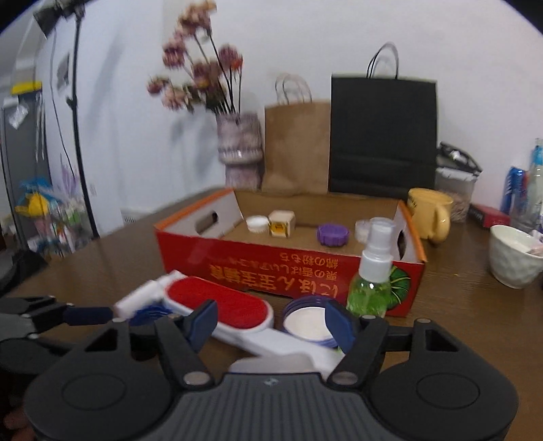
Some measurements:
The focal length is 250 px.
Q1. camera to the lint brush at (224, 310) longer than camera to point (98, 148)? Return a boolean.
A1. false

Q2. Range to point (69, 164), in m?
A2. ~1.400 meters

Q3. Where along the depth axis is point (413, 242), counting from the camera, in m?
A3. ~0.265 meters

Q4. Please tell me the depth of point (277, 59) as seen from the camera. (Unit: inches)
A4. ~23.8 inches

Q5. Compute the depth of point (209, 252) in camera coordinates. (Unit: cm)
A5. ~29.3 centimeters

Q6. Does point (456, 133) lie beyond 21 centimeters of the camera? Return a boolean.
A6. true

